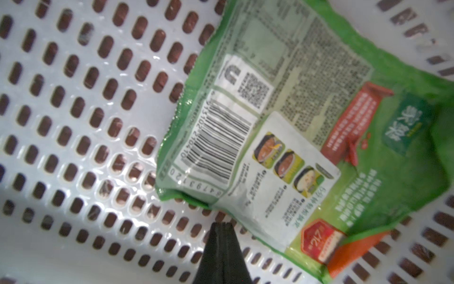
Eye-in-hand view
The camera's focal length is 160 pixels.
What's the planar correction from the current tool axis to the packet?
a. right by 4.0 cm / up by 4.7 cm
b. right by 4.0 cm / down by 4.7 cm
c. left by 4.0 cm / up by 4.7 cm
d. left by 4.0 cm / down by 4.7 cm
a
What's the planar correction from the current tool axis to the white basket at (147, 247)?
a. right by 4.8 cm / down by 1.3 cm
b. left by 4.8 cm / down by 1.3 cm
b
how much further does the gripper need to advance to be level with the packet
1.3 cm
